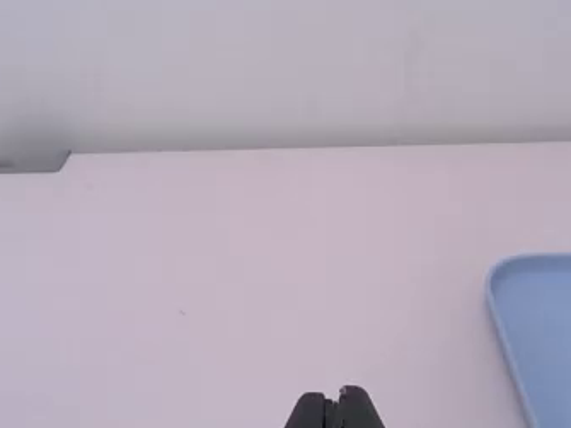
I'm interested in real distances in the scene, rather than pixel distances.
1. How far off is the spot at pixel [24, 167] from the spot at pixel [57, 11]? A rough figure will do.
Close to 13 centimetres.
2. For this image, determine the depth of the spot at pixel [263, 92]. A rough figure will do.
Somewhere near 58 centimetres.
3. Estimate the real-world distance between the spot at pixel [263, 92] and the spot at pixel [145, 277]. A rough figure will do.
Best guess: 22 centimetres.
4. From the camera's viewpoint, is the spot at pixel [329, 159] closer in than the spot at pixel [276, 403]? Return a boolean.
false
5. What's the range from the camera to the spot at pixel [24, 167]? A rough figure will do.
Its depth is about 58 centimetres.
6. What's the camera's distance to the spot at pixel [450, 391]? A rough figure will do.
The spot at pixel [450, 391] sits about 35 centimetres away.
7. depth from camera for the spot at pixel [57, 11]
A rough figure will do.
55 centimetres or so.
